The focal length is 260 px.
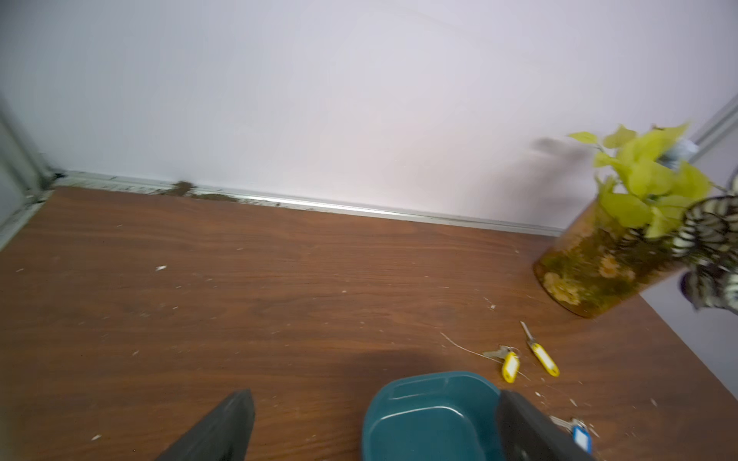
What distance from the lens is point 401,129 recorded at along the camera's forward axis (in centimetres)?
45.8

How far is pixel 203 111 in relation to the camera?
385 mm

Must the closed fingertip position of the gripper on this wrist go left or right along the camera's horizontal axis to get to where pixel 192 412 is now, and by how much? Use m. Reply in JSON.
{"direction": "left", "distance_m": 0.171}

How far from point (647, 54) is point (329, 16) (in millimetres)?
540

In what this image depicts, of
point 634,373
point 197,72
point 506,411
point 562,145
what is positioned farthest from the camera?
point 562,145

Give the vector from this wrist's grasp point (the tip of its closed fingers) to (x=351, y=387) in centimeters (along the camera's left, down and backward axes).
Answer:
(2.1, 10.3, -20.2)

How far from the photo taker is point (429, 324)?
378 mm

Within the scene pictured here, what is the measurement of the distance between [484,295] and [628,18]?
1.498 ft

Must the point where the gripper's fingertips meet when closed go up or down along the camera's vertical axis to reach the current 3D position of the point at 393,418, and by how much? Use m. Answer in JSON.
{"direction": "down", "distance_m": 0.129}

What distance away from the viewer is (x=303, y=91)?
390 mm

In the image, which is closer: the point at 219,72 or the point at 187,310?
the point at 187,310

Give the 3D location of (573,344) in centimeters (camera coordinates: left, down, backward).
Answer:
(-34.1, 15.4, -43.0)

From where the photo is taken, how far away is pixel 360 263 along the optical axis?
16.37 inches

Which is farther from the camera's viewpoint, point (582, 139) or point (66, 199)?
point (582, 139)

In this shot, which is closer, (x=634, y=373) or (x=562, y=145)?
(x=634, y=373)

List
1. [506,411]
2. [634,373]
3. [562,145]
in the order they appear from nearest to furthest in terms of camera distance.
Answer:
1. [506,411]
2. [634,373]
3. [562,145]

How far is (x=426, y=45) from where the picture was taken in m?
0.373

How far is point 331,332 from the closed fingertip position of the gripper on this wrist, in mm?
249

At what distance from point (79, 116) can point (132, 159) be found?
7.0cm

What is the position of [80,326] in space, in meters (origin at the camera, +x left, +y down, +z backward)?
(0.303, 0.079, -0.270)

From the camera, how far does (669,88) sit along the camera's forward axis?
500 mm

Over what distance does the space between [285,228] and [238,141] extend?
0.506 feet

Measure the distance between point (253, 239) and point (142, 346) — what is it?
6.84 inches

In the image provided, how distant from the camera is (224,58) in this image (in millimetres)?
345

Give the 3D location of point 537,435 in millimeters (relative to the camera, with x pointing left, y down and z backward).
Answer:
(-43, 46, -66)

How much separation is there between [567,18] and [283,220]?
0.519 meters

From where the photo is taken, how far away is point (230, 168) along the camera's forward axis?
0.451 m
